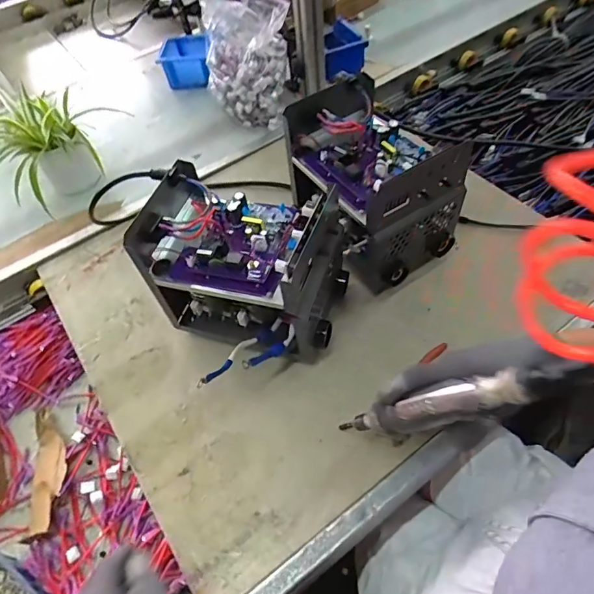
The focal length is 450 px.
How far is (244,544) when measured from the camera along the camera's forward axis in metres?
0.49

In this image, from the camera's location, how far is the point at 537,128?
0.89 m

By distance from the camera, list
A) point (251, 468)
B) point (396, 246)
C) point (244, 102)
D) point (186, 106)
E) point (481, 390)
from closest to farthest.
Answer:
point (481, 390), point (251, 468), point (396, 246), point (244, 102), point (186, 106)

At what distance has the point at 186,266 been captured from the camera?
52.7 centimetres

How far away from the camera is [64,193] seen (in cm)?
83.1

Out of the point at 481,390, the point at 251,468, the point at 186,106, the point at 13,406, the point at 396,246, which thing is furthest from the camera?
the point at 186,106

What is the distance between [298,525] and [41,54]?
1606mm

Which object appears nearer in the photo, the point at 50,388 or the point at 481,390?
the point at 481,390

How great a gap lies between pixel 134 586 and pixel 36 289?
0.54 meters

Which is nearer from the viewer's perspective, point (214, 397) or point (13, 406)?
point (214, 397)

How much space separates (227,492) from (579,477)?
366 mm

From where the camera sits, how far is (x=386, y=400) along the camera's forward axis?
445 millimetres

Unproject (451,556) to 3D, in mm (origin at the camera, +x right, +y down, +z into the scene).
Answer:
(169, 284, 493)

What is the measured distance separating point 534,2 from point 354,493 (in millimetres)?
1191

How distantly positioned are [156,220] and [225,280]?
0.373 feet

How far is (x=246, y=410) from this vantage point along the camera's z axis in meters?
0.58

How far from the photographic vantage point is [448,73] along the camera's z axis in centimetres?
102.8

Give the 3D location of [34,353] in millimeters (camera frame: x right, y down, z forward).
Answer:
(-412, 89, 709)

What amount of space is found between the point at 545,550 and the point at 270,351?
353mm

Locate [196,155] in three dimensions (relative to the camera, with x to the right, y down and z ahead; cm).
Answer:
(-19.7, -27.7, 88.2)

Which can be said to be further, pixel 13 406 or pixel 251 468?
pixel 13 406

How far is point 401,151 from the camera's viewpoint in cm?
59.2

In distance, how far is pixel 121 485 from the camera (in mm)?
606
